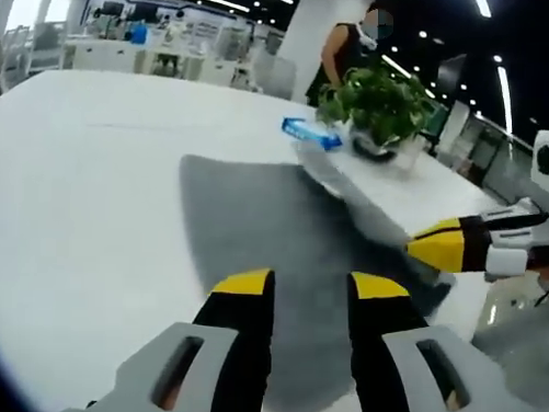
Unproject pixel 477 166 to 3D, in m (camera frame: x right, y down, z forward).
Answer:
(4.757, -0.807, 3.907)

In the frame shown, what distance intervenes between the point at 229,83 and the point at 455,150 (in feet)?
17.257

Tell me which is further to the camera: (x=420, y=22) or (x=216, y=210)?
(x=420, y=22)

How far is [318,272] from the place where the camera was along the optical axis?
0.245 metres

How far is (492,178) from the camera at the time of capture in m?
3.622

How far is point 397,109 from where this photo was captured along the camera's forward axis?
565mm

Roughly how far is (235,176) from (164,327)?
0.254 m

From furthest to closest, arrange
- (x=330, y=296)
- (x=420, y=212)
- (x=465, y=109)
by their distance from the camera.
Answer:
(x=465, y=109)
(x=420, y=212)
(x=330, y=296)

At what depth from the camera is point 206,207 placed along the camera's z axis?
27.9cm

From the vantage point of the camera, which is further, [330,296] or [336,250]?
[336,250]

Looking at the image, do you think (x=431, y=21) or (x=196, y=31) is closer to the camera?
(x=431, y=21)

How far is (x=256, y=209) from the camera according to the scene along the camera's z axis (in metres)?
0.308

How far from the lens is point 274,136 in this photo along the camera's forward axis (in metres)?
0.592

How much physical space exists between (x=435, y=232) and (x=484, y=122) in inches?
243.52

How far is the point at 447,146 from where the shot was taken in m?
4.402

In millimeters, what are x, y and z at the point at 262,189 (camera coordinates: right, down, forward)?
(-19, -26, 356)

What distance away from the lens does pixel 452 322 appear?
0.209 meters

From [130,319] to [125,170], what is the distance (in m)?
0.218

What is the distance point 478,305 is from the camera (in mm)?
240

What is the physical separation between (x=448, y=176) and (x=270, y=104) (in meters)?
1.035

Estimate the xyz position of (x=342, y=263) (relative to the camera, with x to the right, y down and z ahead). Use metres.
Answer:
(0.080, 0.071, 0.268)

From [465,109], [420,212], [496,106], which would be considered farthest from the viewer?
[465,109]

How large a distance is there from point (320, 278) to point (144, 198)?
223mm
